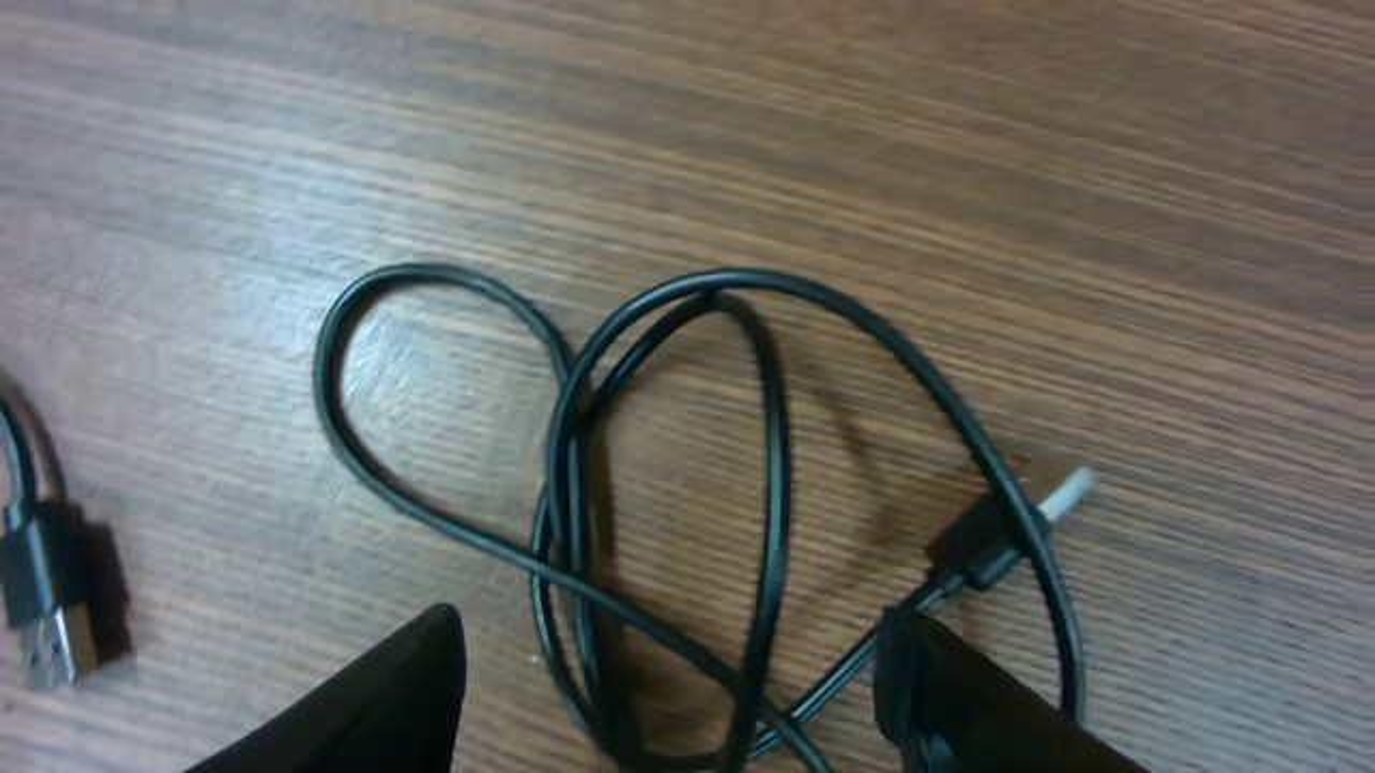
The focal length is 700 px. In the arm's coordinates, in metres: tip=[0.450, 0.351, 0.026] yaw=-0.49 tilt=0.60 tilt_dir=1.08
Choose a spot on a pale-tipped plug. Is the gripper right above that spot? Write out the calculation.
Pale-tipped plug: at (1002, 529)
Going straight down, the gripper lands at: (679, 606)
Offset right in the picture ≈ 0.057 m
Offset up in the picture ≈ 0.014 m
Picture right, in the arm's axes = (cos(yaw), sin(yaw)) = (cos(-0.49), sin(-0.49)) = (0.882, -0.471)
Picture up, in the arm's axes = (-sin(yaw), cos(yaw)) = (0.471, 0.882)
Move = offset right × picture right + offset up × picture up = 0.057 × (0.882, -0.471) + 0.014 × (0.471, 0.882) = (0.057, -0.014) m
Target = tip + move = (0.450, 0.351) + (0.057, -0.014) = (0.507, 0.337) m
Length of the move = √(0.057² + (-0.014)²) = 0.059 m
Lined up (within 0.02 m)? 0.059 ≥ 0.02, so no
